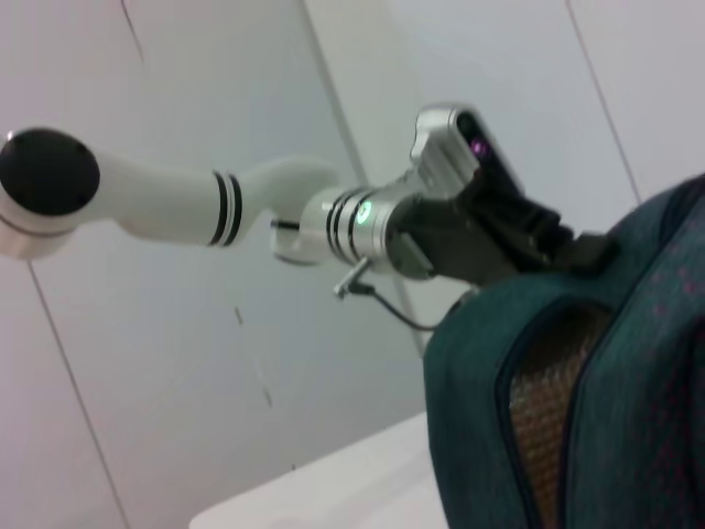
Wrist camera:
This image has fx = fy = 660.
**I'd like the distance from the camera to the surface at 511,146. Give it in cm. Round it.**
91

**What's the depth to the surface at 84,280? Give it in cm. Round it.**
141

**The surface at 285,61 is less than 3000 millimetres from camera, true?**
yep

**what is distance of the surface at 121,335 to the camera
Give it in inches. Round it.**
56

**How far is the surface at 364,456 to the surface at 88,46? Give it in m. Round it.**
1.11

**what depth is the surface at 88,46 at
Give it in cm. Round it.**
142

